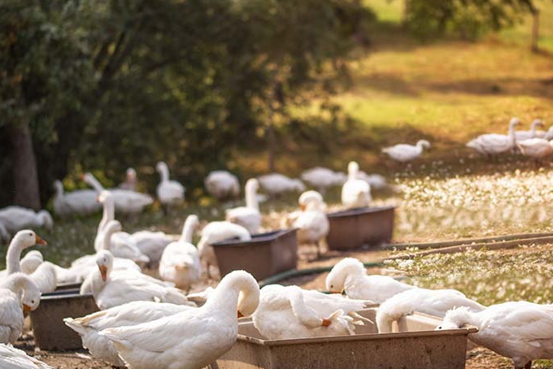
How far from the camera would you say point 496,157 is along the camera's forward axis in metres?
10.1

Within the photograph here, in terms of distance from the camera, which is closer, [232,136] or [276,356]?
[276,356]

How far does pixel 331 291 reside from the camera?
1045cm

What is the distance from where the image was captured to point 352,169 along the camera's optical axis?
18934mm

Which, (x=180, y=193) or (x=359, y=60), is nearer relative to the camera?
(x=180, y=193)

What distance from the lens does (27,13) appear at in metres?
19.8

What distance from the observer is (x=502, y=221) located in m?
9.76

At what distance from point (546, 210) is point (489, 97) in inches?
98.2

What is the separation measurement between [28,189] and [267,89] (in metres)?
9.34

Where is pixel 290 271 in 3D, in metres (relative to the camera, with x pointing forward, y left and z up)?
(13.88, -0.20, -1.23)

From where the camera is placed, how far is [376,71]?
109 feet

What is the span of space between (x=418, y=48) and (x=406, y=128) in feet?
63.4

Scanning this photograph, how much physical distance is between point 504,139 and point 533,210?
0.90 meters

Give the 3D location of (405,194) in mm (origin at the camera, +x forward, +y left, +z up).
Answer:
(11673, -1533, -121)

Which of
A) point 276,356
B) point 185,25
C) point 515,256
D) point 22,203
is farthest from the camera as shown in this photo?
point 185,25

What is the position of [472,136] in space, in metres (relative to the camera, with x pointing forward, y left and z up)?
(10.56, -2.10, 0.51)

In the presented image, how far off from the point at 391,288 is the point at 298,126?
21.0 metres

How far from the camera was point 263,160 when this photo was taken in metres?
32.1

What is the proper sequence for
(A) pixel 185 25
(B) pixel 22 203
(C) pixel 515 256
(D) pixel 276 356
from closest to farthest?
(D) pixel 276 356
(C) pixel 515 256
(B) pixel 22 203
(A) pixel 185 25

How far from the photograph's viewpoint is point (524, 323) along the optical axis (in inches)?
302

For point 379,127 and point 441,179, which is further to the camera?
point 379,127

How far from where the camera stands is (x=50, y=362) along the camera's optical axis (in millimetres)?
9926

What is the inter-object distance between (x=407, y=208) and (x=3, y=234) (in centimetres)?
926
